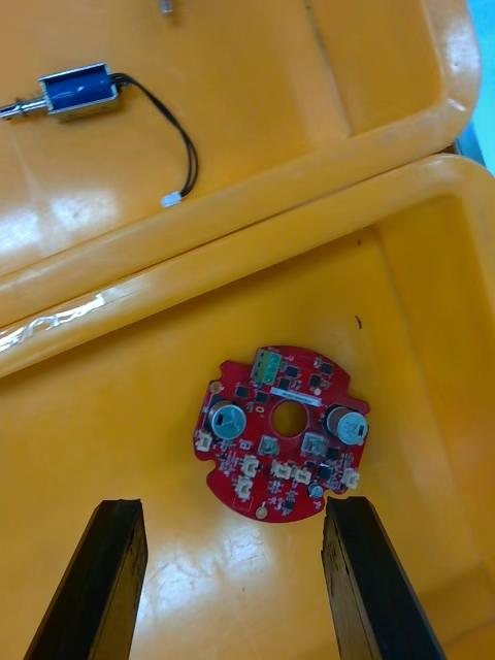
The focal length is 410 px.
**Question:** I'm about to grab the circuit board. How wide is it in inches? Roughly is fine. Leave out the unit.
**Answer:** 4

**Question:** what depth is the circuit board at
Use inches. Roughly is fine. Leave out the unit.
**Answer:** 7

